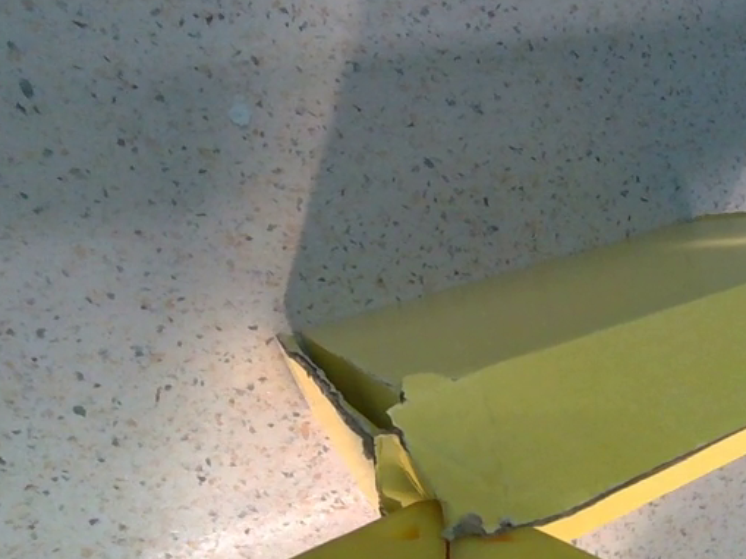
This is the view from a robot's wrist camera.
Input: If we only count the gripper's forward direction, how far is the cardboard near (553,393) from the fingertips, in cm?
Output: 2.4
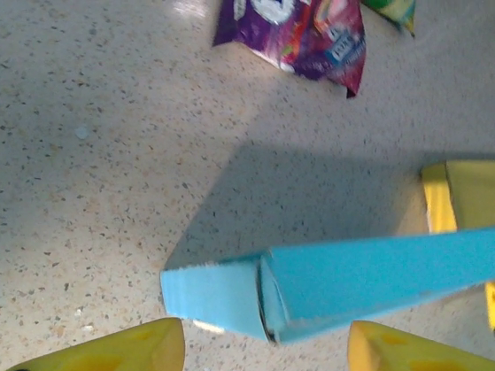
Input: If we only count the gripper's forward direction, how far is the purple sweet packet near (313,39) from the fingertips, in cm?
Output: 26.6
